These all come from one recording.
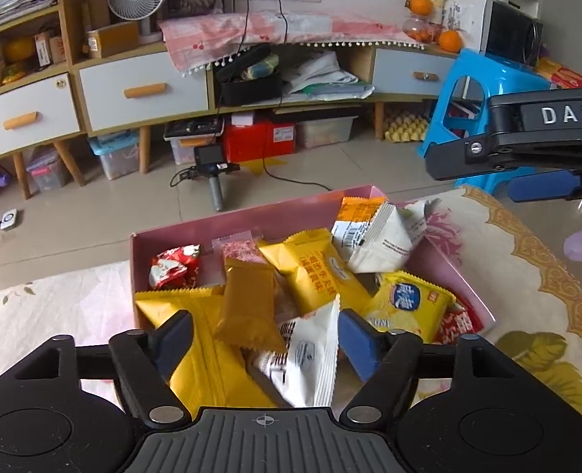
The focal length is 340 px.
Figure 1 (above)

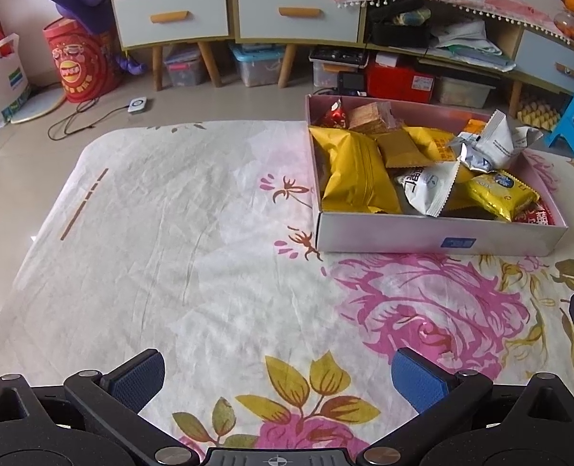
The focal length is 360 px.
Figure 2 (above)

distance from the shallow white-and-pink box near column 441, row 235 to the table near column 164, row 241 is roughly 24 cm
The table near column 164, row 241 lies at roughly 31 cm from the camera.
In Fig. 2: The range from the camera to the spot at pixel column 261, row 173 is 37 cm.
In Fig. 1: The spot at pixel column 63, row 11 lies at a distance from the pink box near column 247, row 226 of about 85 cm.
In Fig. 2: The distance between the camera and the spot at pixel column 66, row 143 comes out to 101 cm.
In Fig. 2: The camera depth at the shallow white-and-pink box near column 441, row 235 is 28 cm.
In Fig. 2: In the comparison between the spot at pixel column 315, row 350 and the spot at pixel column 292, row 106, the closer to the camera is the spot at pixel column 315, row 350.
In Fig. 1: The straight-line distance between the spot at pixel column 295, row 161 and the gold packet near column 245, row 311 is 95 cm.
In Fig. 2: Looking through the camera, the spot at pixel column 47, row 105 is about 119 cm away.
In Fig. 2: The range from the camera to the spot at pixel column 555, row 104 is 116 cm.
